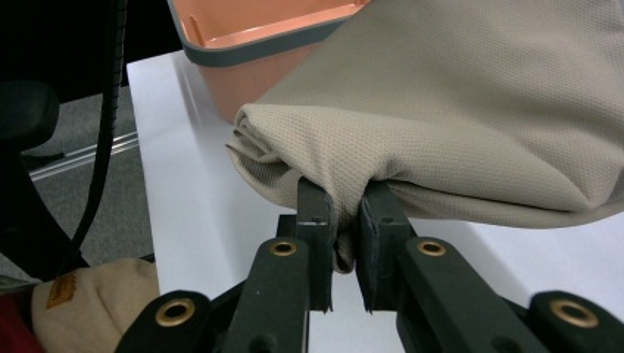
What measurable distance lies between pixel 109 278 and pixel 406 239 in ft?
1.200

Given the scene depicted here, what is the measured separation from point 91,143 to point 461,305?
4.925 feet

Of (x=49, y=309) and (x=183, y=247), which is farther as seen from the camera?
(x=49, y=309)

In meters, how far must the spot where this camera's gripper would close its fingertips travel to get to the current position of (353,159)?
0.026

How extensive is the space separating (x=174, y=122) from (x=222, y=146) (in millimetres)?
69

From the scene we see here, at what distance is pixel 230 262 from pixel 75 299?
0.679 feet

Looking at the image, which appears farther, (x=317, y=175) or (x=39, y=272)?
(x=39, y=272)

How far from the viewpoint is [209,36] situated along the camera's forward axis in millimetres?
413

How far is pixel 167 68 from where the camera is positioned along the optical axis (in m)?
0.393

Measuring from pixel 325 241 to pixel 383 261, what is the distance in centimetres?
1.4

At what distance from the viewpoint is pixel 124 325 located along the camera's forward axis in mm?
293

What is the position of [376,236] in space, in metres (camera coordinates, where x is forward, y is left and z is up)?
(0.075, -0.015, -0.014)

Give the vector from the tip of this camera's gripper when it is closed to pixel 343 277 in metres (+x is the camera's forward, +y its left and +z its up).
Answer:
(0.112, -0.014, -0.062)

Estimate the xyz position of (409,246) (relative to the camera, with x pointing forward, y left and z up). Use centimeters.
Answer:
(7.0, -2.2, -1.5)

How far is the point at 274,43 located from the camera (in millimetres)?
258

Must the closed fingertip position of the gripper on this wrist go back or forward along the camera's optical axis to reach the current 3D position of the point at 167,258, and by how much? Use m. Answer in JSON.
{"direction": "forward", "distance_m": 0.131}

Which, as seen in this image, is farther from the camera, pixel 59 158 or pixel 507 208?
pixel 59 158

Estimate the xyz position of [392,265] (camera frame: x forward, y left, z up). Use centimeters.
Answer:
(7.6, -1.9, -2.1)

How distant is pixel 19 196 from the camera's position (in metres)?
0.334

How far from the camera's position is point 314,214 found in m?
0.080

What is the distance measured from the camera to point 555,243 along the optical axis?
229mm

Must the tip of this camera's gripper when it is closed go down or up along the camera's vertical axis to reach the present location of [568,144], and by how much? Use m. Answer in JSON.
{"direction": "up", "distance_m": 0.019}

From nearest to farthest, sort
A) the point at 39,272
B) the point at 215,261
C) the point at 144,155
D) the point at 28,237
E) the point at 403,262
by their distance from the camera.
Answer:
the point at 403,262, the point at 215,261, the point at 144,155, the point at 28,237, the point at 39,272

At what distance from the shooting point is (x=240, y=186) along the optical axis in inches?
11.02

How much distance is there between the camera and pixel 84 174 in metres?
1.156

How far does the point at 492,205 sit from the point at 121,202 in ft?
3.926

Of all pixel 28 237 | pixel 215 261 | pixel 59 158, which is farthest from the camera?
pixel 59 158
